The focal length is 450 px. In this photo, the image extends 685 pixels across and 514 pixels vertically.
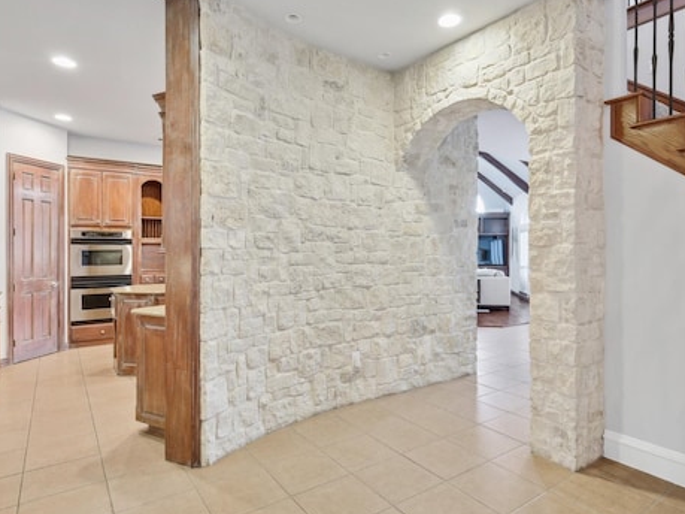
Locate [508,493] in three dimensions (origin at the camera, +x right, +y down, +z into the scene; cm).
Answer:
(90, 128, 241)

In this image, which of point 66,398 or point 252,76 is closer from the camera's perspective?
point 252,76

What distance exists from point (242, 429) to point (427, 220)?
8.02ft

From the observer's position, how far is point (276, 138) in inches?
128

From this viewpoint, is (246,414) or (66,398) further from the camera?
(66,398)

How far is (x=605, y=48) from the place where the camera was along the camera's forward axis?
9.04 feet

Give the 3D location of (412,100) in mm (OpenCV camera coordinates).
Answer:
(617, -1359, 3868)

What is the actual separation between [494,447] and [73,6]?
4.06 meters

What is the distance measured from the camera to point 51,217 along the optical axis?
5821 mm

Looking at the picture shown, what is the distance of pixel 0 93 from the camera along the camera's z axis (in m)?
4.75

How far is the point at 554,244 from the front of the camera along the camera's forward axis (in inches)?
106

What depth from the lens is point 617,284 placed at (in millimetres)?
2680

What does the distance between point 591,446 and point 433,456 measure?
967 mm

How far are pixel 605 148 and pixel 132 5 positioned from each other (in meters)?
3.20

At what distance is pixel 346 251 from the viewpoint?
3753mm

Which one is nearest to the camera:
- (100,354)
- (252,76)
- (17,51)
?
(252,76)

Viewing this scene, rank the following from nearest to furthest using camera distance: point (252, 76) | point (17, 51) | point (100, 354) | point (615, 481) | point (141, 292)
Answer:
point (615, 481), point (252, 76), point (17, 51), point (141, 292), point (100, 354)

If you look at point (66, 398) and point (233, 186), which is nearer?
point (233, 186)

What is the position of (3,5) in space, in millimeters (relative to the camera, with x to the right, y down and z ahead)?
(-2216, -1654, 3056)

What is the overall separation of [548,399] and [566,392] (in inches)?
5.6

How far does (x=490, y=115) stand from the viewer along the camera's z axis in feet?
20.0

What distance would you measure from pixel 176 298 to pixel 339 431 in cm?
150

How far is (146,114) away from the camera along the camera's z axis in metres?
5.43
